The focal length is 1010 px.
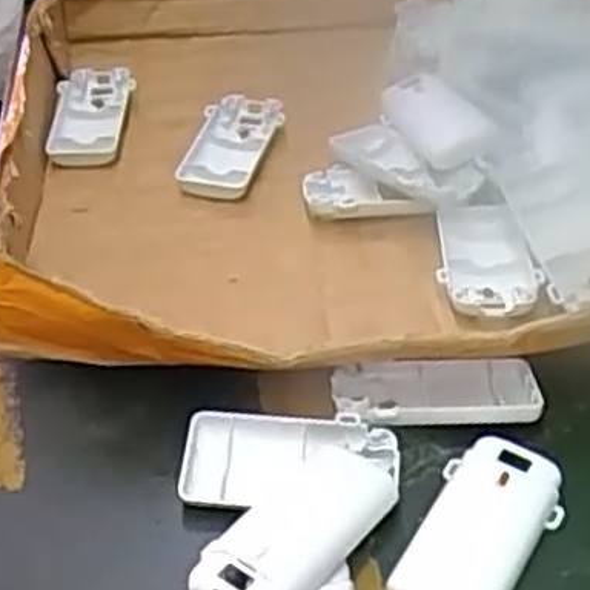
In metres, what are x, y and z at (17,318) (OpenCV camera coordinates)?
(-0.130, 0.011, 0.467)

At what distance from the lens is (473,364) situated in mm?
491

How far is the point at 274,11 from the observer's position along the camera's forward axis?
2.423ft

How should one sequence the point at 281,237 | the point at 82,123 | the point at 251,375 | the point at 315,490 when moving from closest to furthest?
the point at 315,490 < the point at 251,375 < the point at 281,237 < the point at 82,123

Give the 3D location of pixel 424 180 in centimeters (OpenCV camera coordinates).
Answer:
(7.3, -6.5, 57.0)

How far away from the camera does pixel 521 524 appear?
1.417 feet

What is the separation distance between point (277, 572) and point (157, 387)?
4.97 inches

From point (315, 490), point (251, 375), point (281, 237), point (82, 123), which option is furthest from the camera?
point (82, 123)

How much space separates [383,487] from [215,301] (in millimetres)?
159

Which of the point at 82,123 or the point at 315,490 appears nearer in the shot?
the point at 315,490

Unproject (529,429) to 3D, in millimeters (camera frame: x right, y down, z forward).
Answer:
(107, 62, 467)

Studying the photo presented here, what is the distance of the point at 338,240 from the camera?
57.1cm

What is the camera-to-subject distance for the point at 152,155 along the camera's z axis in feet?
2.089

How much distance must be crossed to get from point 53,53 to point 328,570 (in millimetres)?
417

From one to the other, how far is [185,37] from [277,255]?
0.246m

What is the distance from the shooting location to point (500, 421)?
46.6cm

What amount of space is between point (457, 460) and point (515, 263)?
127mm

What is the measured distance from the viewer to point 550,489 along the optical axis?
17.49 inches

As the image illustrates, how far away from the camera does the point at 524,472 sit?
445mm

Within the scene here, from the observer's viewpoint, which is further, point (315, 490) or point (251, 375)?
point (251, 375)

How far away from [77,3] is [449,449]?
0.421 metres

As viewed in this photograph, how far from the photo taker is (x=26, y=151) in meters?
0.562
